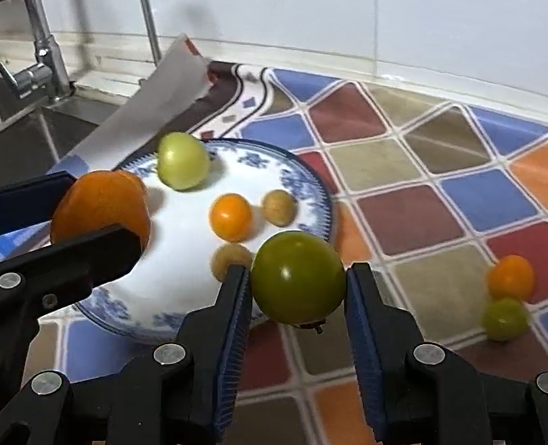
The distance between the lens and the green tomato at (299, 275) is 11.4 cm.
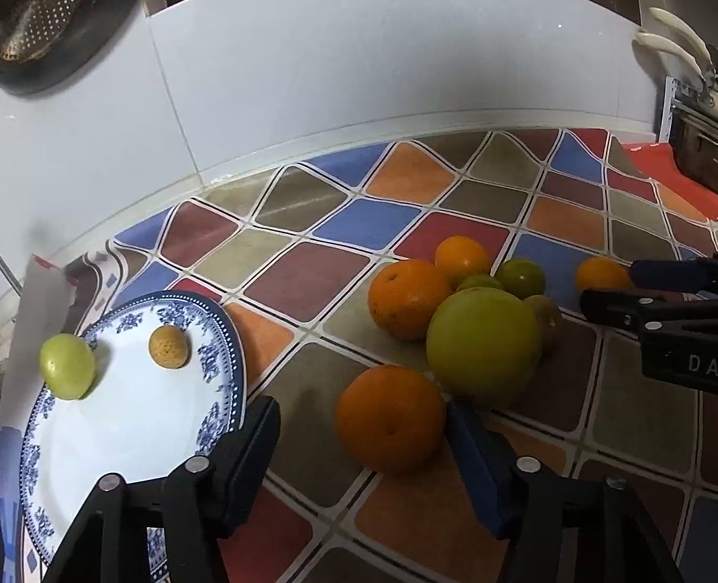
The distance between the lens and the point at (250, 191) is 28.7 cm.
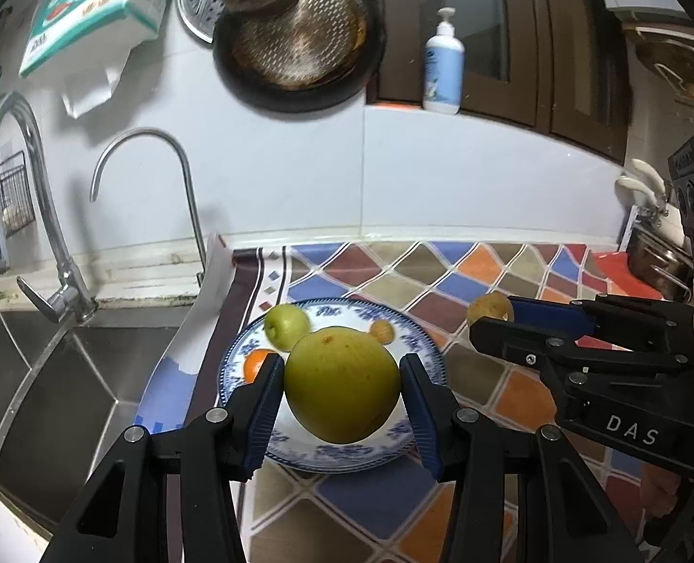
The distance between the lens and the white paper sheet at (196, 323) is 30.6 cm.
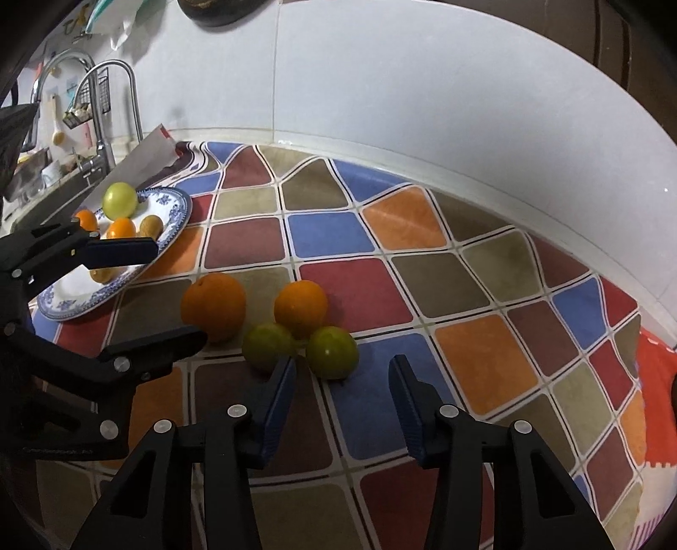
The distance between the lens and the point at (318, 122) is 26.2 cm.
